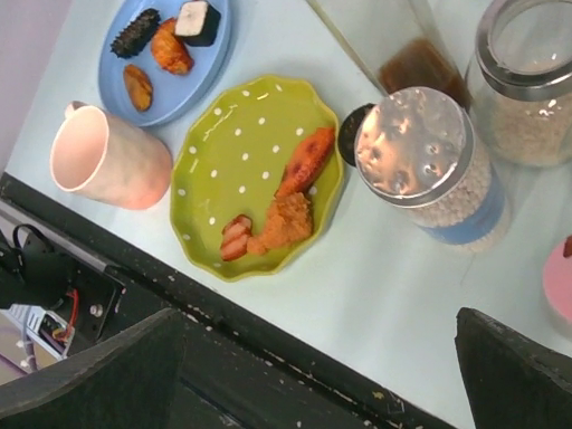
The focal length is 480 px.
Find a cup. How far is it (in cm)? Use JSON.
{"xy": [111, 161], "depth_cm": 45.1}
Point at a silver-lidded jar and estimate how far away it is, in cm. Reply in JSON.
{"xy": [423, 163], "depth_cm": 22.6}
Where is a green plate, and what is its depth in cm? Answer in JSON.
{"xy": [246, 133], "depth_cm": 46.9}
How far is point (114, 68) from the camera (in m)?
0.58
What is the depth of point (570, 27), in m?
0.25
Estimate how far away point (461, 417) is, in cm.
34.2
